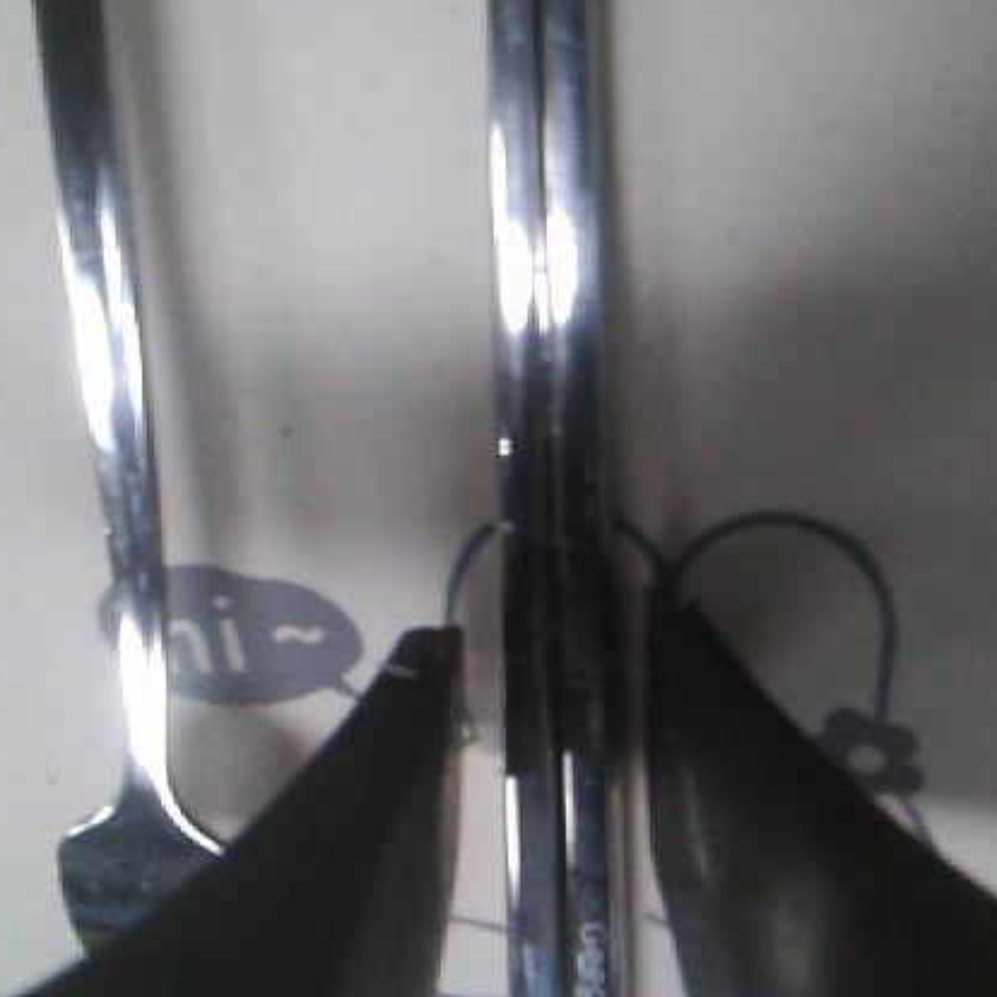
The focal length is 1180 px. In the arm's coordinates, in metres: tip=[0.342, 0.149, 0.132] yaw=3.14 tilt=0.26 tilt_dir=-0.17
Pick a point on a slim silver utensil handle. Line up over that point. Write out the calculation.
Slim silver utensil handle: at (559, 677)
Where the gripper would land: (593, 660)
Error right in the picture ≈ -0.004 m
Error up in the picture ≈ -0.003 m
Picture right, in the arm's axes = (cos(yaw), sin(yaw)) = (cos(3.14), sin(3.14)) = (-1.000, 0.002)
Picture up, in the arm's axes = (-sin(yaw), cos(yaw)) = (-0.002, -1.000)
Move = error right × picture right + error up × picture up = -0.004 × (-1.000, 0.002) + (-0.003) × (-0.002, -1.000) = (0.004, 0.003) m
Target = tip + move = (0.342, 0.149) + (0.004, 0.003) = (0.346, 0.152) m
Length of the move = √(0.004² + 0.003²) = 0.005 m
Lined up before the move (within 0.02 m)? 0.005 < 0.02, so yes
